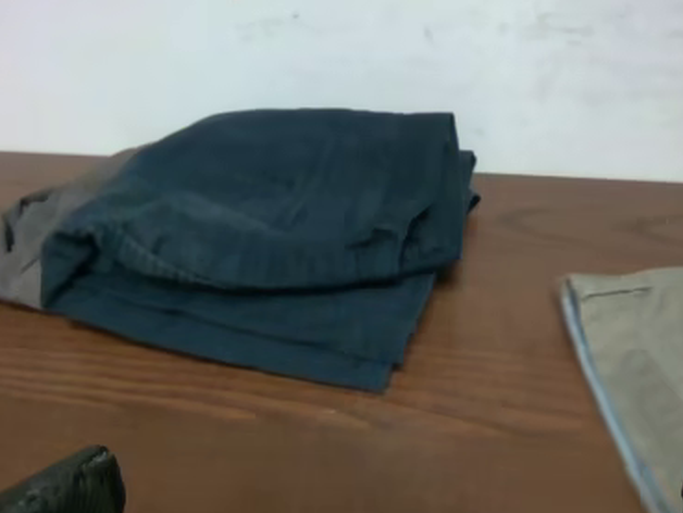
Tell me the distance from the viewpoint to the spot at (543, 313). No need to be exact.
15 inches

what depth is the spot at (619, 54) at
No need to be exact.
20 inches

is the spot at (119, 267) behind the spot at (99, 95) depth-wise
no

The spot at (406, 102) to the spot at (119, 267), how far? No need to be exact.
12 inches

